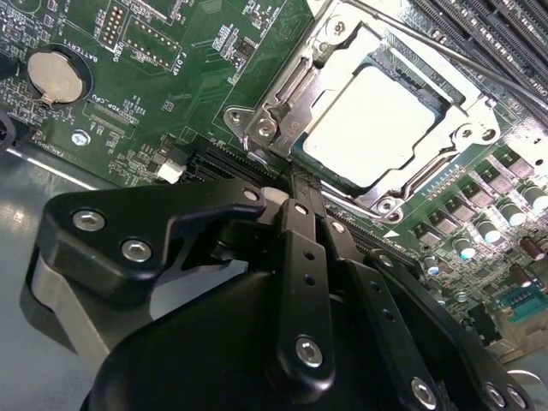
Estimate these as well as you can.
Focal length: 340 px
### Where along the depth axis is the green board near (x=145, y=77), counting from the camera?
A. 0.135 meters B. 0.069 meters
A. 0.135 meters

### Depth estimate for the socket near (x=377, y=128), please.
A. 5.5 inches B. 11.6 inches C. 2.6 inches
A. 5.5 inches

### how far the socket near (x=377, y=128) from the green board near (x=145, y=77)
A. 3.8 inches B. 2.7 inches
A. 3.8 inches

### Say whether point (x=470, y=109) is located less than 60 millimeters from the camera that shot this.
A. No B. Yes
A. No

